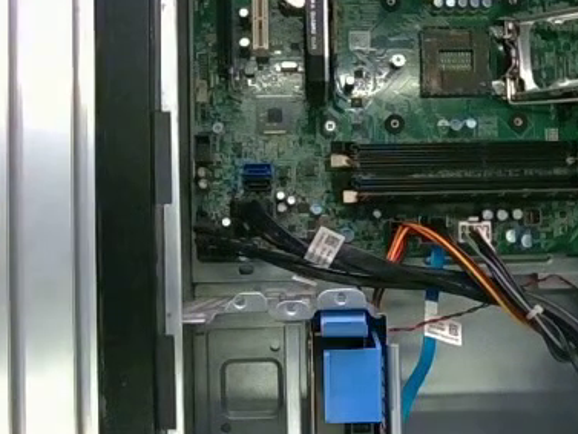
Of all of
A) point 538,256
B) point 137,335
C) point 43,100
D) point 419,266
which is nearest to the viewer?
point 137,335

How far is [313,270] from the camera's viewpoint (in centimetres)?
29.8

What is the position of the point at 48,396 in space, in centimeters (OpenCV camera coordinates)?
(-14.6, 10.9, 37.2)

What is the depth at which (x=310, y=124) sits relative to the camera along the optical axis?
36.3 centimetres

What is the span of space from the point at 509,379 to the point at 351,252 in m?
0.16

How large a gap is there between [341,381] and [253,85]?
0.676 feet

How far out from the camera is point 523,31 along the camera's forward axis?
357 millimetres

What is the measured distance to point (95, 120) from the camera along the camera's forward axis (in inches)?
8.12

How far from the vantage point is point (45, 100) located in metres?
0.39

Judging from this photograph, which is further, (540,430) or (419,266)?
(540,430)

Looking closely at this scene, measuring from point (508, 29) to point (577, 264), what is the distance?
149 mm

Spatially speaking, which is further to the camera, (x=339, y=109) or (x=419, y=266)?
(x=339, y=109)

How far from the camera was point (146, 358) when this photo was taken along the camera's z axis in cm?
20.1

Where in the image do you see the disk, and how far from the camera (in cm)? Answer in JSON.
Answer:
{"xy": [345, 379], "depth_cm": 21.6}

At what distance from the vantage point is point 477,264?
313mm

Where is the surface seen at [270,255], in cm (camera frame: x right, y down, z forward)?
(-0.9, 1.9, 30.2)

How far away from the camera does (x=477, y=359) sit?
0.37 metres

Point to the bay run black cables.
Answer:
(572, 350)

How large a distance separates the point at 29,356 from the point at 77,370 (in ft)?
0.10
